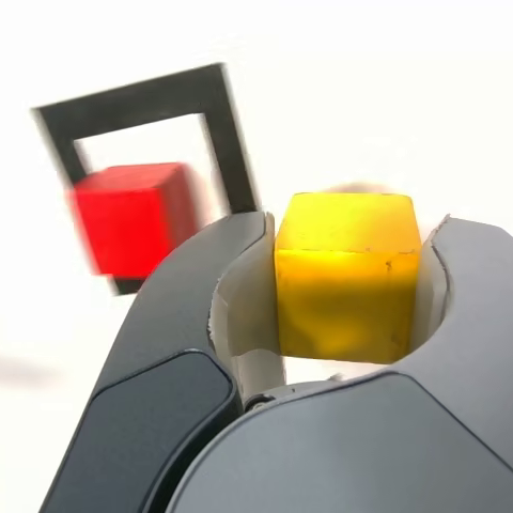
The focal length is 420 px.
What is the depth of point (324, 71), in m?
0.172
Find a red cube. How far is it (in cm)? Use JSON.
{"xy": [135, 208], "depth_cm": 16.8}
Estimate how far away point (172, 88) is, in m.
0.182
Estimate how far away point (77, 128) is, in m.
0.195
